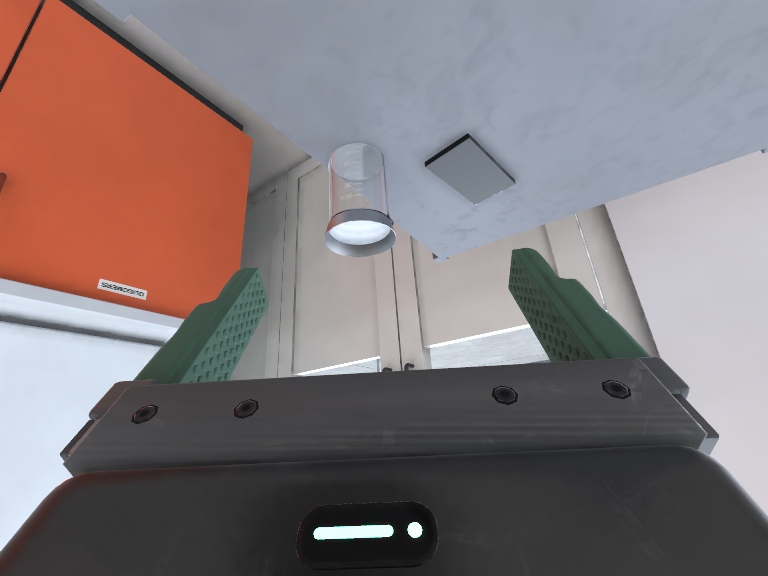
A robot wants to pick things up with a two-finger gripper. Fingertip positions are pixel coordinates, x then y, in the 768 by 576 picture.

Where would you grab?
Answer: [[444, 187], [502, 153]]

